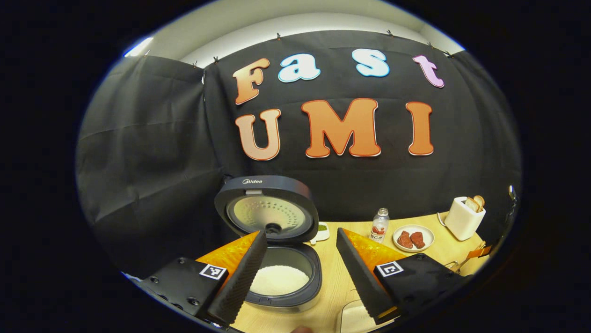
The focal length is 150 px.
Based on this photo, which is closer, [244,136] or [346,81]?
[346,81]

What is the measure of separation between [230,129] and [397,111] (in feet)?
3.15

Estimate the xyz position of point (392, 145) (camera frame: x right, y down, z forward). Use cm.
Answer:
(43.6, -10.7, 56.8)

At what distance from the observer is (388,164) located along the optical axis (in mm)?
591

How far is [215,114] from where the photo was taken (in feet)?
2.94

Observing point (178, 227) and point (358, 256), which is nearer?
point (358, 256)

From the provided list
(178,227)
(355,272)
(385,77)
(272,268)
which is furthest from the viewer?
(178,227)

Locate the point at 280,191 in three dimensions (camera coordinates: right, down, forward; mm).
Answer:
(-25, 48, 248)

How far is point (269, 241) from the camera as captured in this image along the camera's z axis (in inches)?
14.90

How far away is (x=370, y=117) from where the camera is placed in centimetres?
57.9

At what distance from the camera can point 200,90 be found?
32.55 inches

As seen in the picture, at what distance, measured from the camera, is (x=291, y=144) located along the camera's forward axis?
0.76 m

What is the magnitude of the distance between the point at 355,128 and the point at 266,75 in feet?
2.03

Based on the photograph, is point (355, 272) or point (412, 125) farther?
point (412, 125)

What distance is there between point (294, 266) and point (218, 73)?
1393 mm

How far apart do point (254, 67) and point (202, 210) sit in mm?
1073

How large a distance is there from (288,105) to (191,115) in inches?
25.49

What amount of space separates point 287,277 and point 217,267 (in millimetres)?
420

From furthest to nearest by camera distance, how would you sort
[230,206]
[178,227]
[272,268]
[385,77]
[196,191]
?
[196,191]
[178,227]
[385,77]
[272,268]
[230,206]

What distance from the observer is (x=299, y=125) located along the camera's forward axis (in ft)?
2.35

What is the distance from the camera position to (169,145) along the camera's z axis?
58.9cm

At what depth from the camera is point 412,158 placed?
1.746 feet

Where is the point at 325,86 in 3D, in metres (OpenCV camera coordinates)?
(0.145, -0.442, 0.627)
